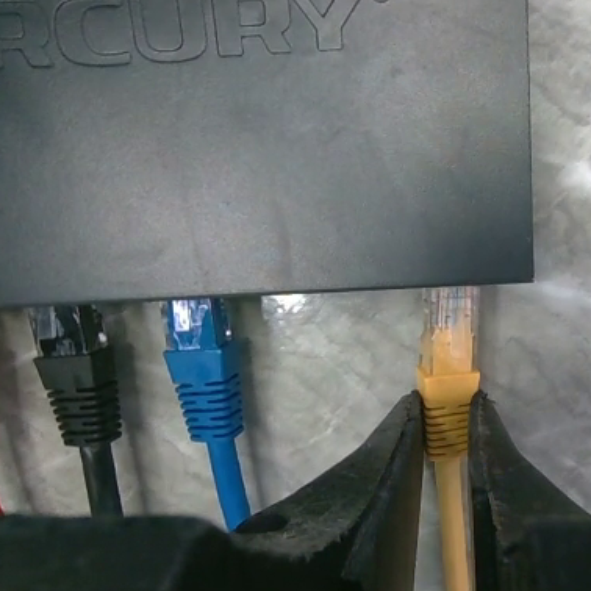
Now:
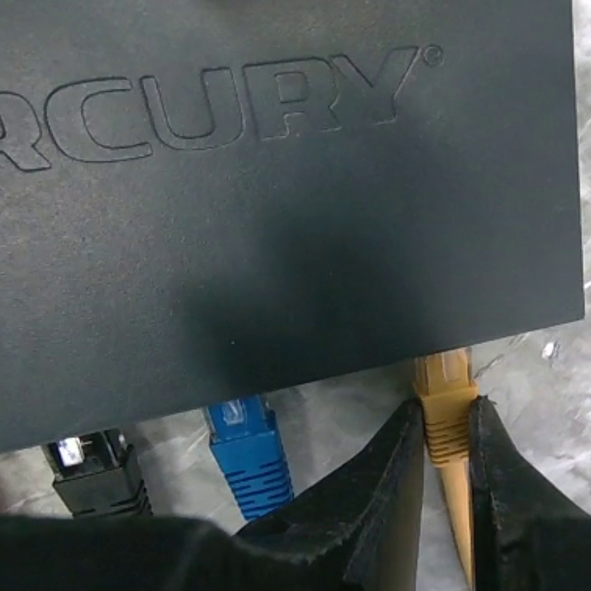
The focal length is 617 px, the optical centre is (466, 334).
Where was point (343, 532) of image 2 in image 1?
on the gripper
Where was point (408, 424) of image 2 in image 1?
on the gripper
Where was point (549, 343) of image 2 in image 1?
out of view
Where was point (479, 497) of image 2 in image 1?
on the gripper
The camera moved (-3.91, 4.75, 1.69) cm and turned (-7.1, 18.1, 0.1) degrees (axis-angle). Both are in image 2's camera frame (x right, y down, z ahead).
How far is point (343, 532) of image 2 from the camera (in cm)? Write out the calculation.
Same point in image 1: it moves with the camera, so can't triangulate
Estimated depth ≈ 7.0 cm
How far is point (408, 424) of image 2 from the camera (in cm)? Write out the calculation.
Same point in image 1: it moves with the camera, so can't triangulate
Estimated depth ≈ 12.2 cm
